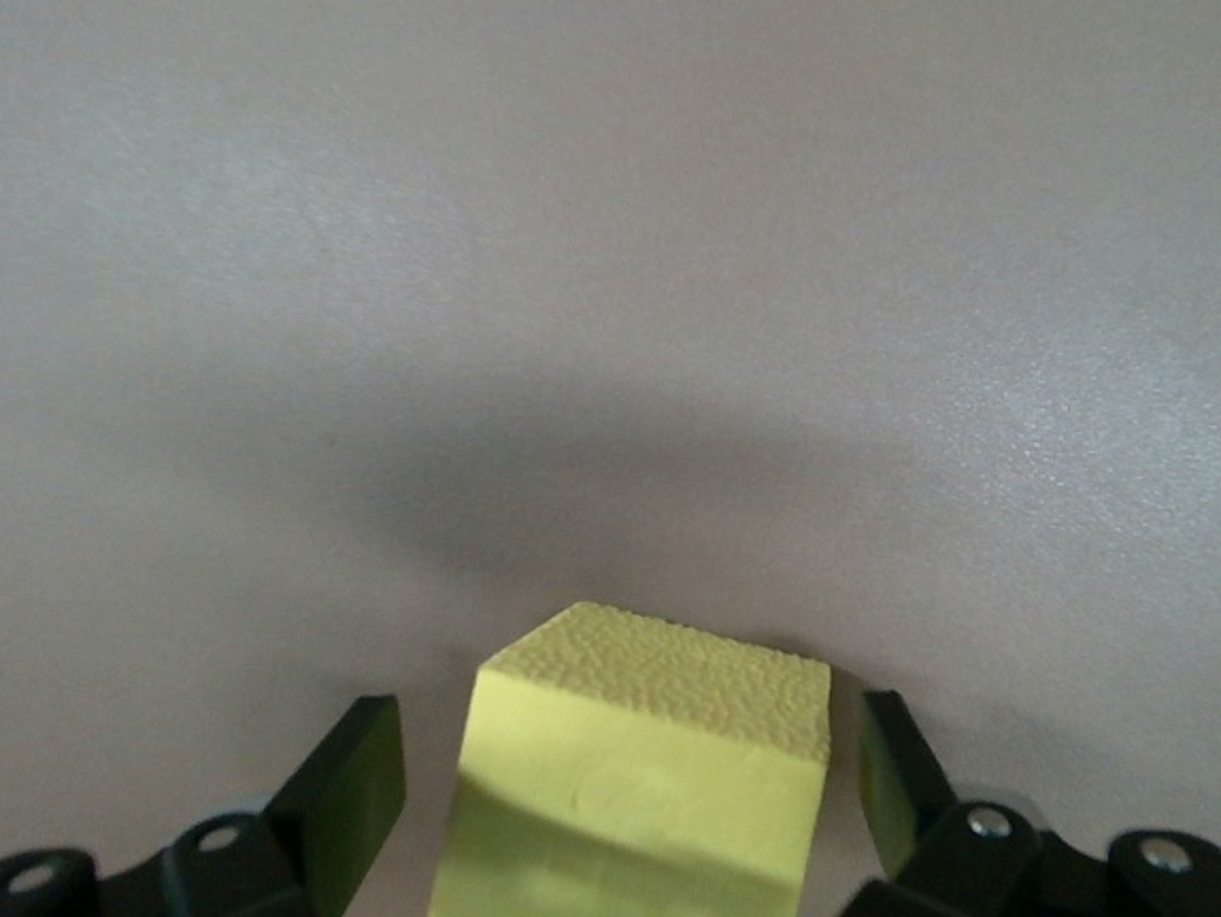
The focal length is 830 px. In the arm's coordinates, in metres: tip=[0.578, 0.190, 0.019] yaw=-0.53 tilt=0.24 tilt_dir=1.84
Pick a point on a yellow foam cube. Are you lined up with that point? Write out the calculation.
Yellow foam cube: pixel (645, 756)
Going straight down, the gripper lands at: (631, 709)
Error right in the image ≈ 0.011 m
Error up in the image ≈ 0.004 m
Image right, in the arm's axes = (cos(yaw), sin(yaw)) = (cos(-0.53), sin(-0.53)) = (0.863, -0.506)
Image up, in the arm's axes = (-sin(yaw), cos(yaw)) = (0.506, 0.863)
Move = error right · image right + error up · image up = 0.011 · (0.863, -0.506) + 0.004 · (0.506, 0.863) = (0.012, -0.002) m
Target = tip + move = (0.578, 0.190) + (0.012, -0.002) = (0.590, 0.188) m
Length of the move = √(0.012² + (-0.002)²) = 0.012 m
Lined up (within 0.02 m)? 0.012 < 0.02, so yes
